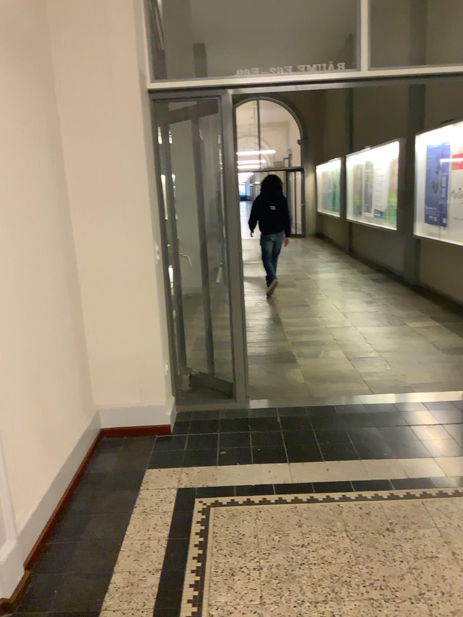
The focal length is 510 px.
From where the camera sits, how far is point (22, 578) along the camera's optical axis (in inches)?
80.9

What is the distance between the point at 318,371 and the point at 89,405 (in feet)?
6.32

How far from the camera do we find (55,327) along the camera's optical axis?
272 cm

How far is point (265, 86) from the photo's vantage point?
3.14m

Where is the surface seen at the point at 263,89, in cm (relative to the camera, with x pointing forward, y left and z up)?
(315, -20, 131)

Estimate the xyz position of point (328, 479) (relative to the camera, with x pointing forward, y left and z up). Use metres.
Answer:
(2.69, -0.51, -0.93)

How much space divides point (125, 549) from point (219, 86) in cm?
260

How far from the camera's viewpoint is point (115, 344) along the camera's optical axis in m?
3.25

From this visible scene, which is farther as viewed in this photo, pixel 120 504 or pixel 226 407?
pixel 226 407

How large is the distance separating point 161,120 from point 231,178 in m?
0.57

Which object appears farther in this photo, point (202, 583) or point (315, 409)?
point (315, 409)

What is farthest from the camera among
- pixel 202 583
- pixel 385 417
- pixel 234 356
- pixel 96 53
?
pixel 234 356

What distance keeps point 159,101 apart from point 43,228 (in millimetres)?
1181

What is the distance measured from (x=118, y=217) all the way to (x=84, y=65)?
861mm

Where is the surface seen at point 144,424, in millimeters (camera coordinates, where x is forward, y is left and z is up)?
(3350, 561, -801)

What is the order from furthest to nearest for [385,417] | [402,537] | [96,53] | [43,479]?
[385,417]
[96,53]
[43,479]
[402,537]

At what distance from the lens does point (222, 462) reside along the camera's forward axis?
2920mm

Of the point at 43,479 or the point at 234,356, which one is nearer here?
the point at 43,479

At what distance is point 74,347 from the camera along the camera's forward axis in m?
3.07

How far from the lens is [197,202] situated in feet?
11.0

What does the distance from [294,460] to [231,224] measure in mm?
1526

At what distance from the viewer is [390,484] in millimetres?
2621

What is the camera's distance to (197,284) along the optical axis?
11.5ft
